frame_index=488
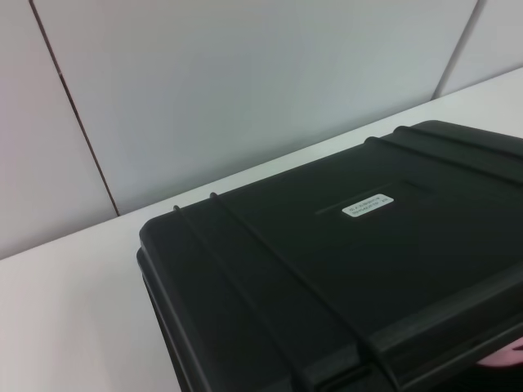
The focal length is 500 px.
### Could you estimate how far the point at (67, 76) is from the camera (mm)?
275 millimeters

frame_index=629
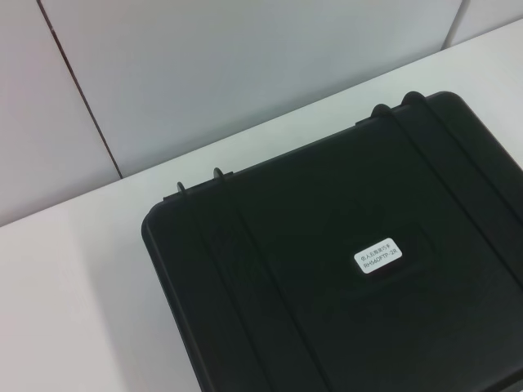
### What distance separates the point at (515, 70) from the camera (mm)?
385 millimeters

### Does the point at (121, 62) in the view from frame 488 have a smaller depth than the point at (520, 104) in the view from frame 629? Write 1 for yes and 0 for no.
1

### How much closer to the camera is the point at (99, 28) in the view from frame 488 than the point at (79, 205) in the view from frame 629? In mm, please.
64 millimeters

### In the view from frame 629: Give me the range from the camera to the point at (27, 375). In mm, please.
278 millimeters

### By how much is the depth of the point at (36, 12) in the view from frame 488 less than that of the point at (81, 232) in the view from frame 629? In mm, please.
79 millimeters

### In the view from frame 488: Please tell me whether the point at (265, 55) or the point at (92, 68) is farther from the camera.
the point at (265, 55)

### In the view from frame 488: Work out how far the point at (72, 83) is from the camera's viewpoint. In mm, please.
280 millimeters

